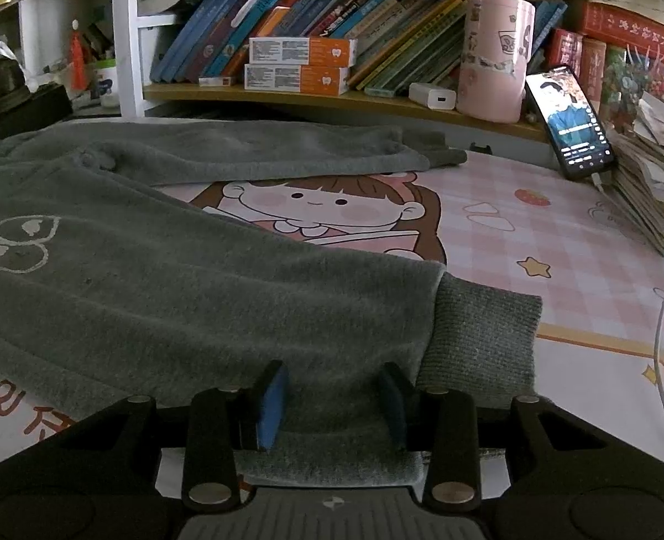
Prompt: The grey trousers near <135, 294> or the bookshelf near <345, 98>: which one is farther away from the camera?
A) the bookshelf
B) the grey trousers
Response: A)

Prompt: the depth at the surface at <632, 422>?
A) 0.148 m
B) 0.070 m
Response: A)

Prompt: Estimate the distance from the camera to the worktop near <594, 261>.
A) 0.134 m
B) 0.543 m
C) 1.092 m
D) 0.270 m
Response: D)

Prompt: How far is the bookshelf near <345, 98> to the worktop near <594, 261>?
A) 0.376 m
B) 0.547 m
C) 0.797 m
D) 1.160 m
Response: A)

